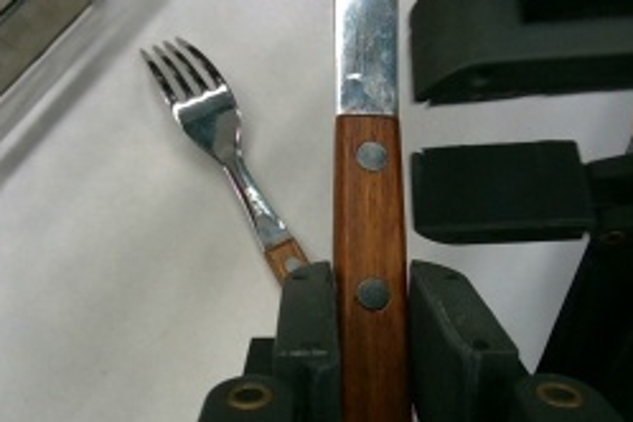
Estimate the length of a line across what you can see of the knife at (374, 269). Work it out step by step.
Physical span ≈ 1.1 cm
Edges: (336, 269), (405, 269)
Apparent span = 405 − 336 = 69 px
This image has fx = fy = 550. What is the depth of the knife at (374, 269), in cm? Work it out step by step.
Distance = focal length × physical span ÷ apparent span = 550 × 1.1 ÷ 69 = 8.8 cm
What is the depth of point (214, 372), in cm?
20.2
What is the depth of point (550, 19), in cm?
9.1
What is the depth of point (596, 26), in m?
0.09
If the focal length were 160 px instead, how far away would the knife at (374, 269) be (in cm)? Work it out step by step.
Distance = focal length × physical span ÷ apparent span = 160 × 1.1 ÷ 69 = 2.6 cm
